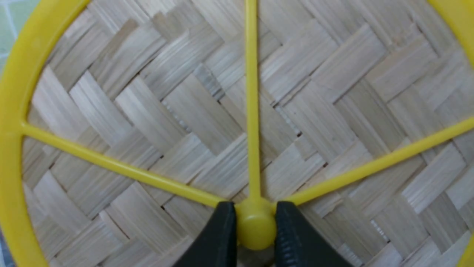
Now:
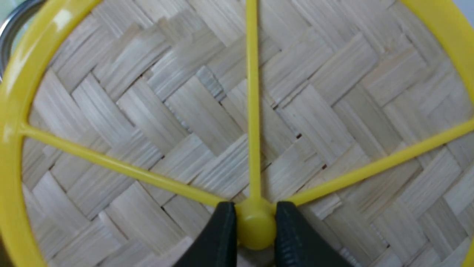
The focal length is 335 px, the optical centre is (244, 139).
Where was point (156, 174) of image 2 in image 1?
moved
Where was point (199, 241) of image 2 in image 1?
on the gripper
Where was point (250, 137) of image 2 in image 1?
moved
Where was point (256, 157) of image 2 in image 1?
moved
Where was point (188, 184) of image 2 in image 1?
moved
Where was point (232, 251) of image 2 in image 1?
on the gripper
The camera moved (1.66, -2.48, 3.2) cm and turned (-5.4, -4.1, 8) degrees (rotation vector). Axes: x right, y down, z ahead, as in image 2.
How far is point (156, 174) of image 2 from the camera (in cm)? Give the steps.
Same point in image 1: it moved, so can't triangulate
Estimated depth: about 12.2 cm
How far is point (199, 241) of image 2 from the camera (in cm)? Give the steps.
Same point in image 1: it moves with the camera, so can't triangulate
Estimated depth: about 8.8 cm
